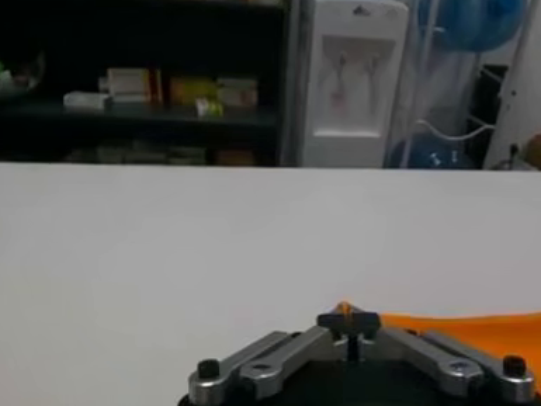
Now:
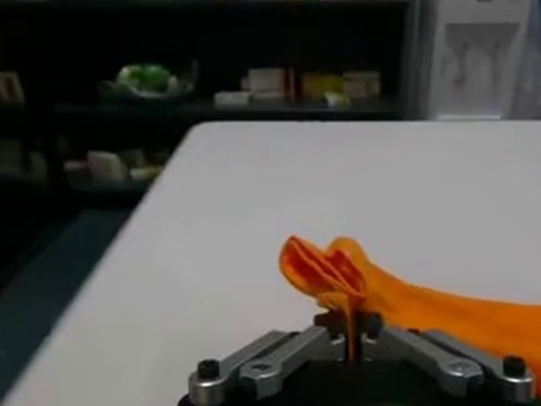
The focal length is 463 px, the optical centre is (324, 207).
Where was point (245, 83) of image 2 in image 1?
[103, 83]
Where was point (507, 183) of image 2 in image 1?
[335, 266]
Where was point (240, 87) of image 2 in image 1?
[98, 88]
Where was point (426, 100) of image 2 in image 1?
[304, 114]
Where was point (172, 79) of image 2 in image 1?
[4, 74]
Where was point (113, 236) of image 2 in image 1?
out of view
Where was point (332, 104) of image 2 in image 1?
[202, 113]
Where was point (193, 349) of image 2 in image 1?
out of view
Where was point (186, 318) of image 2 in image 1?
out of view
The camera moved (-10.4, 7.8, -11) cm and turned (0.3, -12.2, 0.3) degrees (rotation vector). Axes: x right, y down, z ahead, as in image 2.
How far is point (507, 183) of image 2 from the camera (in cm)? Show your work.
Match in image 1: (335, 266)
Lens distortion: small
Without the rotation = (335, 266) rotated by (-0.3, 12.2, -0.3) degrees = (436, 270)
Shift in y = 270 − 183 = 87 px
Pixels from centre = 270 − 207 = 63 px
Depth = (focal length × move down − pixels from centre × move ahead) ÷ shift = (463 × 7.8 − 63 × (-11)) ÷ 87 = (3611.4 − (-693)) ÷ 87 = 4304.4 ÷ 87 = 49.5 cm
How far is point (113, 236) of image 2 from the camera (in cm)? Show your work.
Match in image 1: out of view, so can't triangulate
Depth by eye ≈ 181.4 cm
